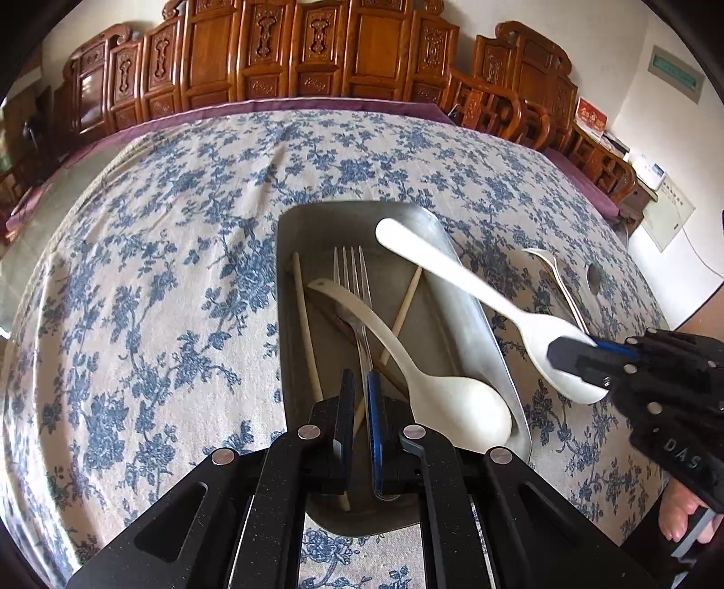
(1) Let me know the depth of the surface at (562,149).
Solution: Approximately 1.078 m.
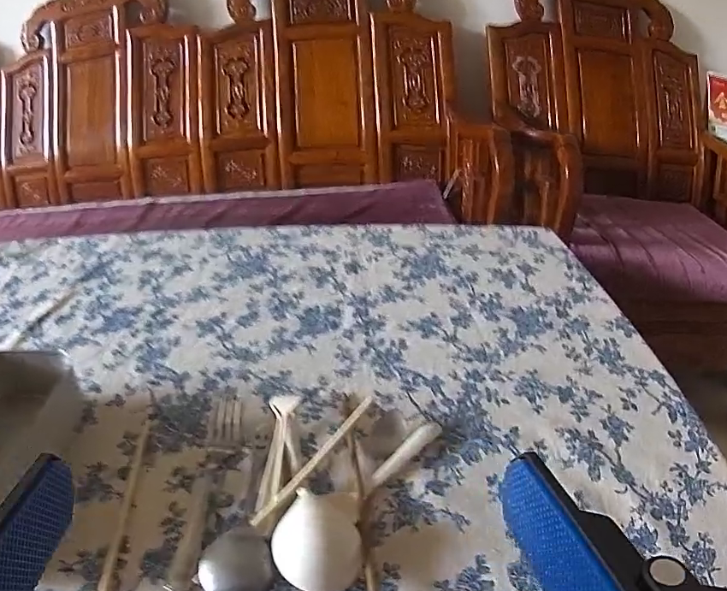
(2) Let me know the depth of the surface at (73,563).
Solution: Approximately 0.273 m.
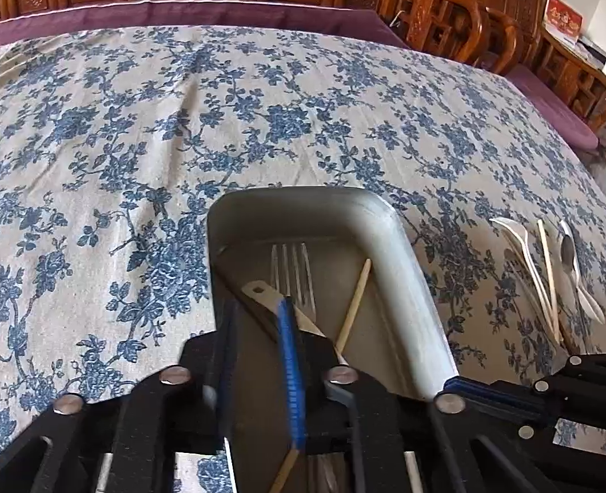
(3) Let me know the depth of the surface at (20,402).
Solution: Approximately 0.147 m.
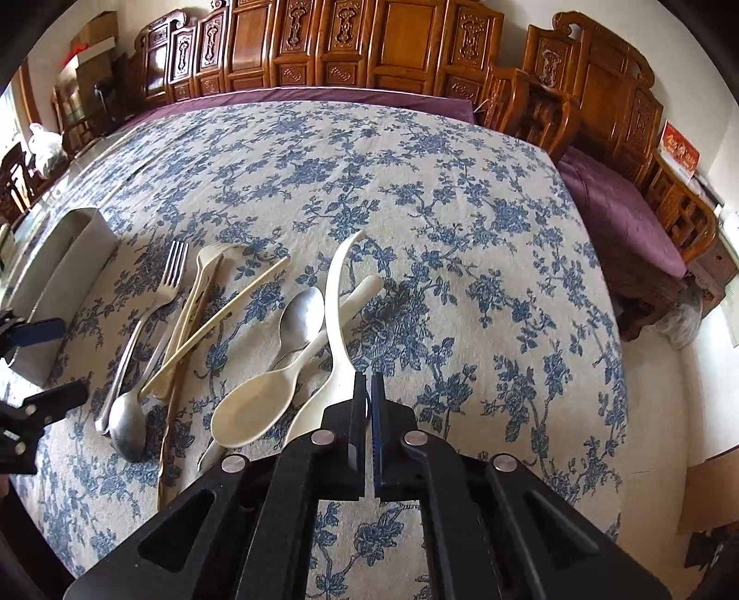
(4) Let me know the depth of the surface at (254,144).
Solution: Approximately 0.340 m.
